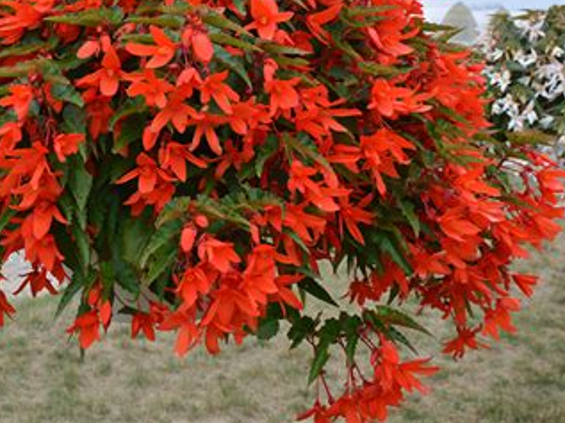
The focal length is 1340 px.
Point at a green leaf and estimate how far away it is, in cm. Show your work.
Pixel: (90, 16)
Edge pixels: (45, 18), (123, 15)
Apparent size = √((123 - 45)² + (18 - 15)²) = 78 px
Real size ≈ 7.5 cm
Distance from the camera = focal length × real size / apparent size = 1340 × 7.5 / 78 = 128.8 cm
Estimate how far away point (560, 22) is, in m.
1.651
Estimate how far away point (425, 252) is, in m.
1.320
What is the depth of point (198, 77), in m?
1.267
